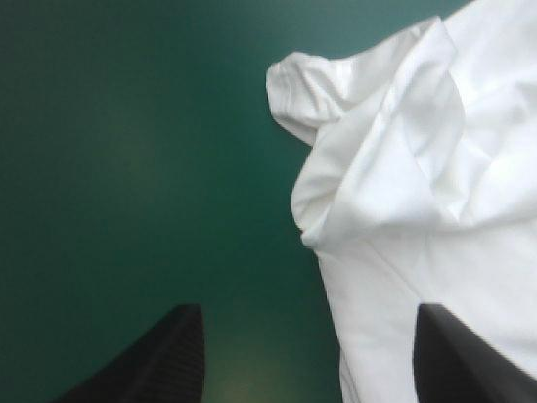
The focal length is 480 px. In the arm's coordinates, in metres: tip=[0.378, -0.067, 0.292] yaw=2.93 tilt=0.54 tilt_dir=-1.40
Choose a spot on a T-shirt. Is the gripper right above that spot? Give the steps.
T-shirt: at (487, 197)
Where the gripper would land: (378, 296)
Gap right in the image ≈ 0.073 m
Gap up in the image ≈ 0.062 m
Image right, in the arm's axes = (cos(yaw), sin(yaw)) = (cos(2.93), sin(2.93)) = (-0.978, 0.210)
Image up, in the arm's axes = (-sin(yaw), cos(yaw)) = (-0.210, -0.978)
Move = gap right * image right + gap up * image up = 0.073 * (-0.978, 0.210) + 0.062 * (-0.210, -0.978) = (-0.084, -0.045) m
Goal = tip + move = (0.378, -0.067) + (-0.084, -0.045) = (0.294, -0.112) m
Distance to move = sqrt((-0.084)^2 + (-0.045)^2) = 0.095 m
Lined up (within 0.02 m)? 0.095 >= 0.02, so no
